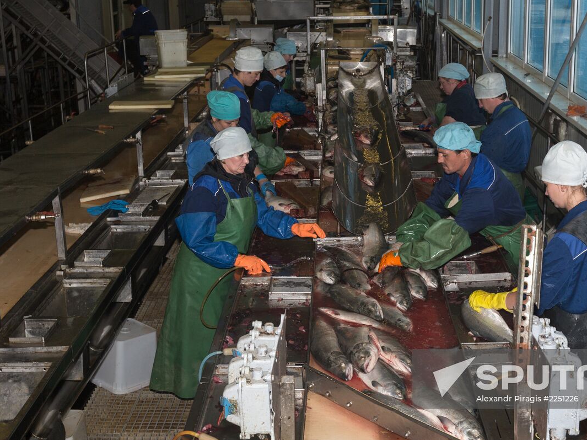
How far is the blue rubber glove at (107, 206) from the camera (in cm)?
505.1
